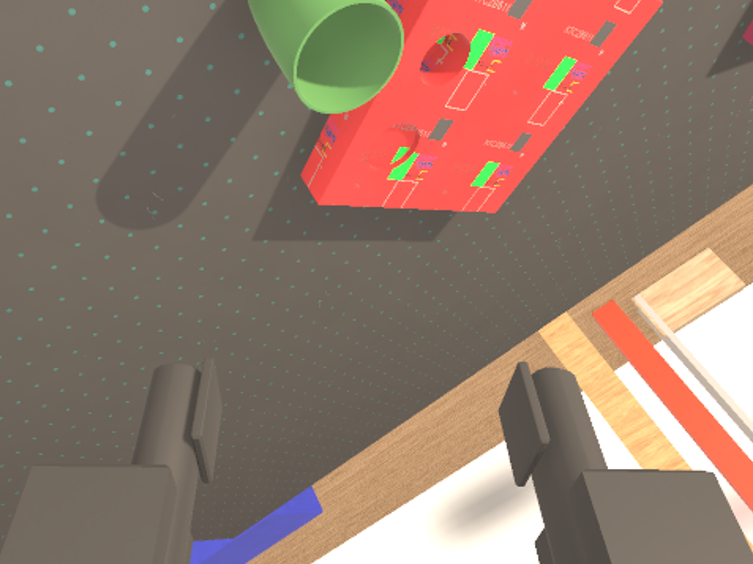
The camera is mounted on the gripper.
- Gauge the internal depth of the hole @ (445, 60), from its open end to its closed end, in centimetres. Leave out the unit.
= 2.0
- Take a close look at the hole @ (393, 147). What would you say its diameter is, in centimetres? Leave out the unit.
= 3.0
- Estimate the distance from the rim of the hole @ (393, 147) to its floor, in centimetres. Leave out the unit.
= 0.4
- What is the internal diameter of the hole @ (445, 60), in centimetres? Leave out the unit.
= 2.6
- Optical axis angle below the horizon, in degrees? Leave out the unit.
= 29
